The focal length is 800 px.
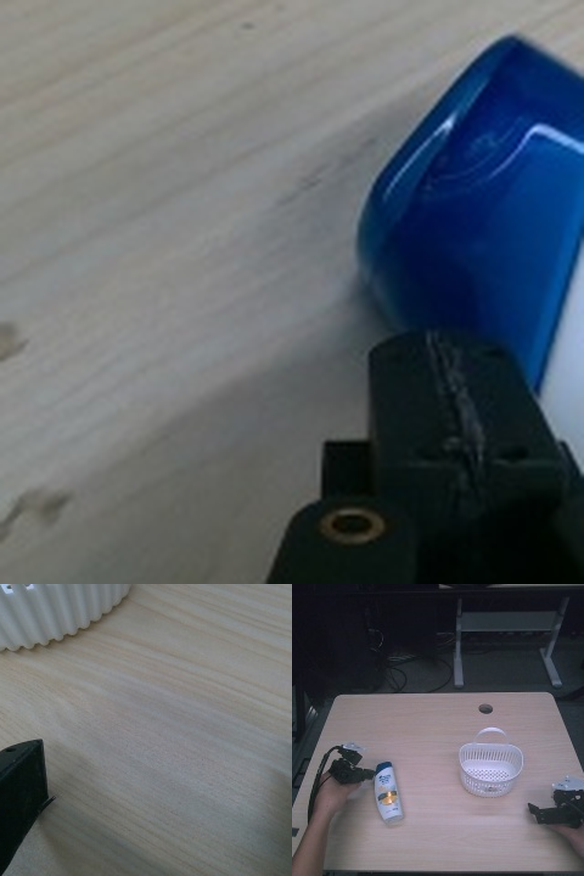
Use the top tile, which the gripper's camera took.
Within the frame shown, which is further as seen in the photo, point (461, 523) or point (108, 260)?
point (108, 260)

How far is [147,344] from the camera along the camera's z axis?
0.13 meters

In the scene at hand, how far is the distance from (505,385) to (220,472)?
0.178 ft

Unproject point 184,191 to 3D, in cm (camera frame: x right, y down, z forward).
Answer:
(-1.8, -1.7, 14.0)

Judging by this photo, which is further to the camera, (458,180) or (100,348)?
(100,348)

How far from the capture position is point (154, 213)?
139mm

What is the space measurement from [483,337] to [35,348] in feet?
0.24

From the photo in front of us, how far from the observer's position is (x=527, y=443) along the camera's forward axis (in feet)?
0.25

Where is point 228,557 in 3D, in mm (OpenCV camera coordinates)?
(-10, 41, 120)

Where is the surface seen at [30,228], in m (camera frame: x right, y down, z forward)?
(-0.043, -0.010, 0.138)

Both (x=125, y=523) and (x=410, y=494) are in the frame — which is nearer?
(x=410, y=494)

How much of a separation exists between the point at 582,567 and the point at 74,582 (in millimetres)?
82

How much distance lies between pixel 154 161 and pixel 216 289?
26mm

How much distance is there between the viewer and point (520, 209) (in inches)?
4.45

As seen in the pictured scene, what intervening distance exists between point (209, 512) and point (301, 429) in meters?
0.02

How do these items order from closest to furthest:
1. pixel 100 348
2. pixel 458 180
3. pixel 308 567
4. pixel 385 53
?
pixel 308 567 < pixel 458 180 < pixel 100 348 < pixel 385 53

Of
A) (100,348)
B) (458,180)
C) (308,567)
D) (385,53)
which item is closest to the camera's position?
(308,567)

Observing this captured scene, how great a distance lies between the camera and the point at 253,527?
0.12m

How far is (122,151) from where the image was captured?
14.3 cm

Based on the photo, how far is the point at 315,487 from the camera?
12.4 centimetres

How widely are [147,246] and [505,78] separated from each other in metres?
0.07

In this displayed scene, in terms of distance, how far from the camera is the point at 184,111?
146 millimetres

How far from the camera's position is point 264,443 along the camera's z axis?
12.6cm
